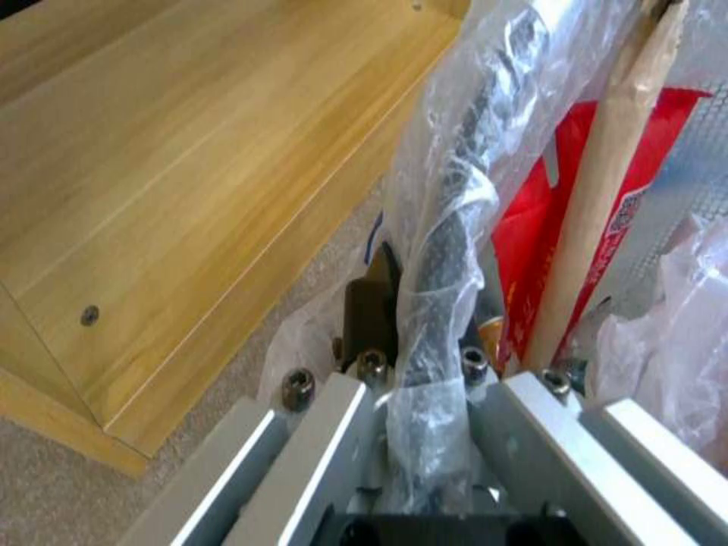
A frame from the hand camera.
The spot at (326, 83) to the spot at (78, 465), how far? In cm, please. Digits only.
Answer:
37.8
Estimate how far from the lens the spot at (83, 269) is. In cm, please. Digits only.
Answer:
30.7
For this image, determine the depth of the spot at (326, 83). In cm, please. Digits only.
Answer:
42.8
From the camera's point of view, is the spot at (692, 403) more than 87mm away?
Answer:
yes
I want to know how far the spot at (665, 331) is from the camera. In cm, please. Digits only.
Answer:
13.4
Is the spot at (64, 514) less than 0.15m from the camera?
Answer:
no
